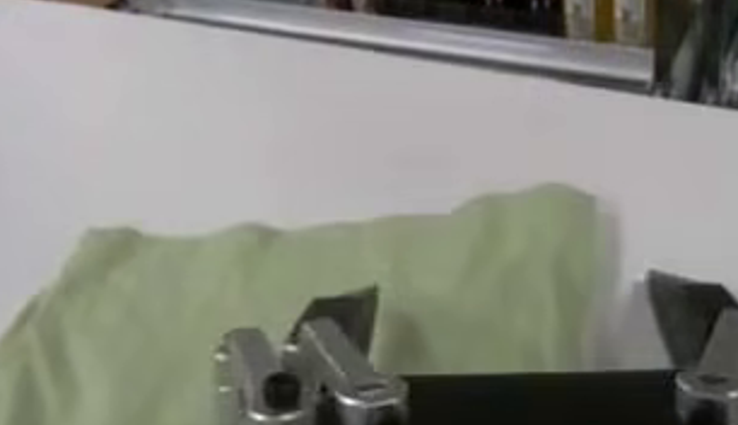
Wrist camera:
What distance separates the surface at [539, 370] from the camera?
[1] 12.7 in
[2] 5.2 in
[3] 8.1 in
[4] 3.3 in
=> [3]
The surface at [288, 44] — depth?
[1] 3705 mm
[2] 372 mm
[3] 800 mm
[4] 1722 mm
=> [2]
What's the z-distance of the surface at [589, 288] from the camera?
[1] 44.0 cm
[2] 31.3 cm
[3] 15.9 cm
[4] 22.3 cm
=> [4]
